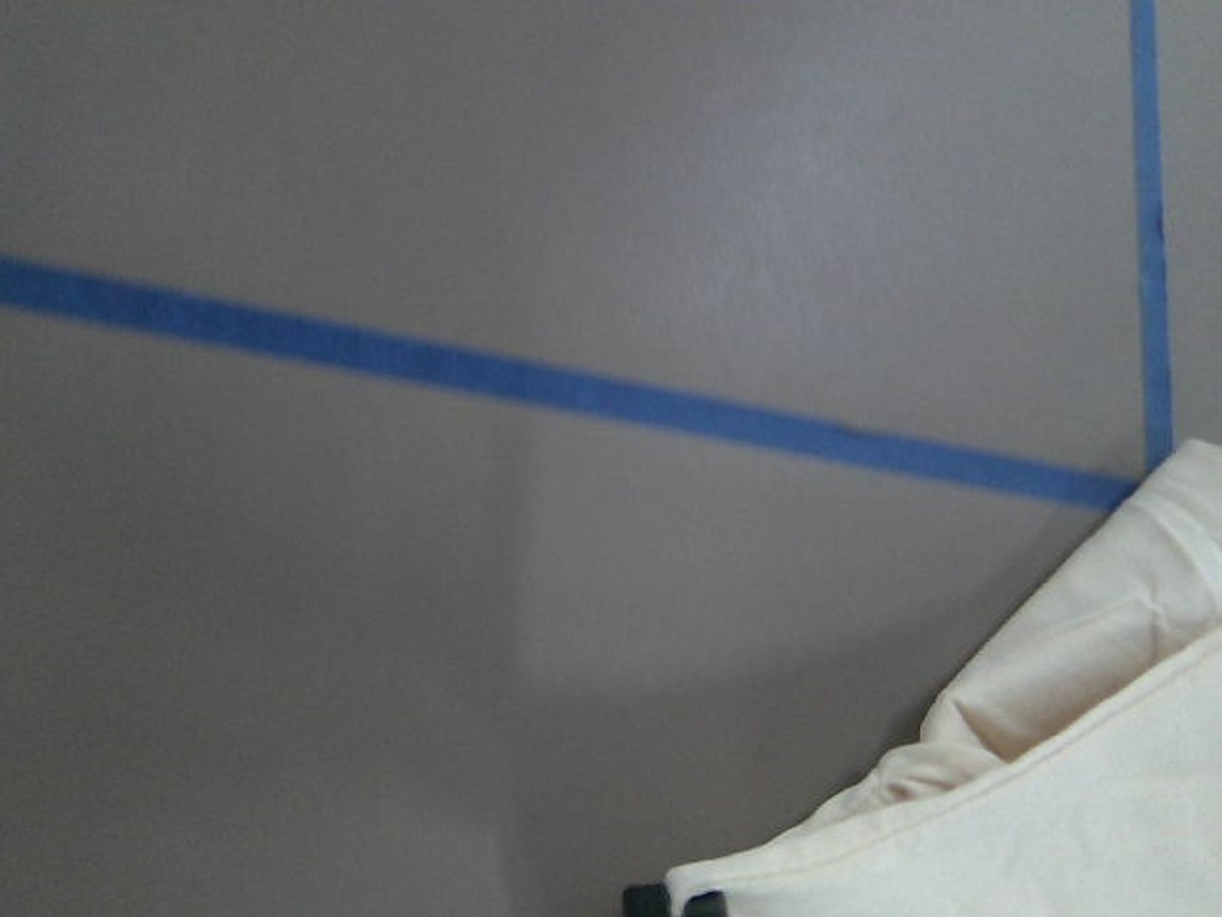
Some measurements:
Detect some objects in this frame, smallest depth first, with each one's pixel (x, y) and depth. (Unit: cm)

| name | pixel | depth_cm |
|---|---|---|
| blue tape | [23, 285] | 18.7 |
| blue tape | [1154, 302] | 26.7 |

